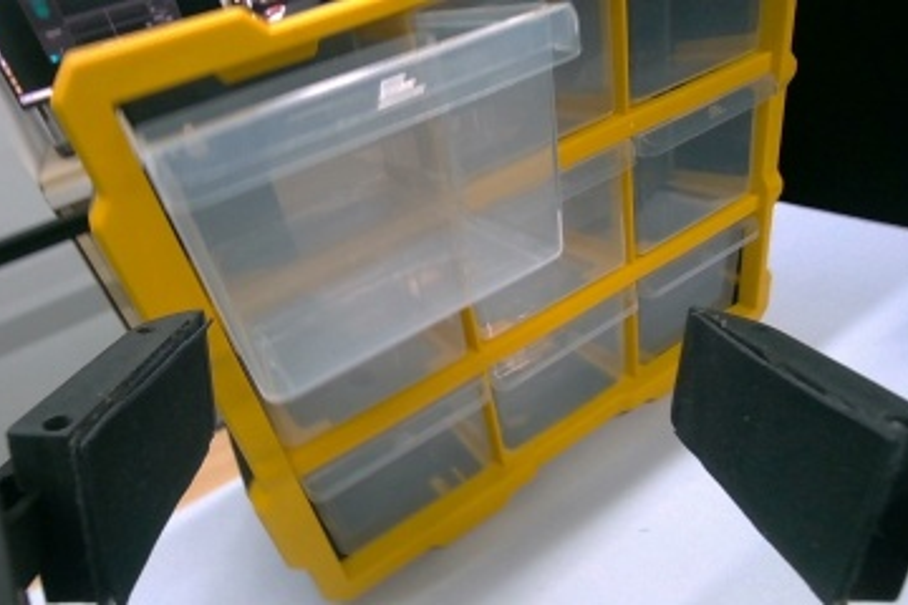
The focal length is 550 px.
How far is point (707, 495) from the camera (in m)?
0.329
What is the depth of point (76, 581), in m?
0.063
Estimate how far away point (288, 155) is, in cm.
12.2
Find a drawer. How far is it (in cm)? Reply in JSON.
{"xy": [356, 218], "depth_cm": 15.0}
